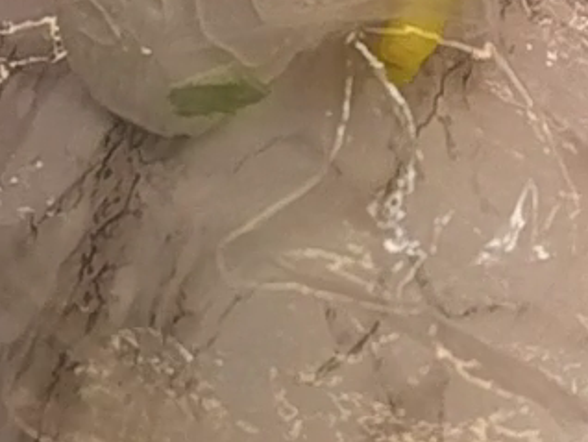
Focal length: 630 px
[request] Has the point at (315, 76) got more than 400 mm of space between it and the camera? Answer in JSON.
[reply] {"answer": false}
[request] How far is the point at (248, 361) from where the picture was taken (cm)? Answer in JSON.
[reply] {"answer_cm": 14.0}
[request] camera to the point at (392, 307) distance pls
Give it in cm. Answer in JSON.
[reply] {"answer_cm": 14.8}
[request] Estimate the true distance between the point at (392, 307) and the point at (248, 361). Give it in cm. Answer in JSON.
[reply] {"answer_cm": 3.7}
